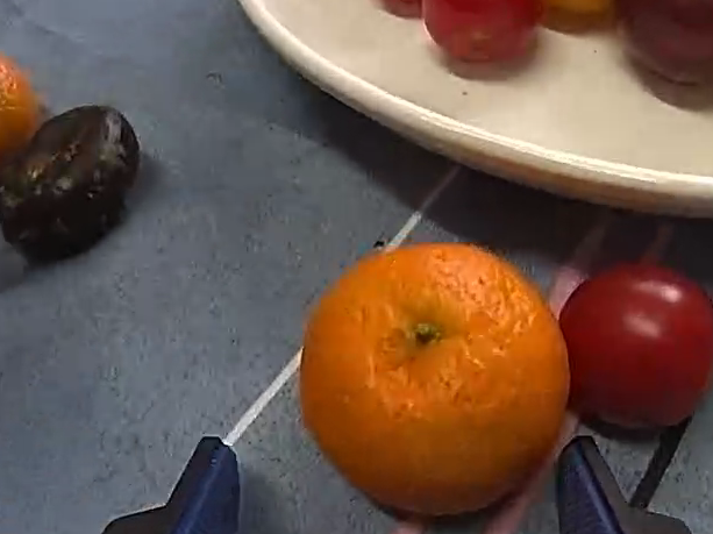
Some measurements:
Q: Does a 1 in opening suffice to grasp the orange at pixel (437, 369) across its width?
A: no
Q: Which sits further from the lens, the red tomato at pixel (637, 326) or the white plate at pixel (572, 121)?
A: the white plate
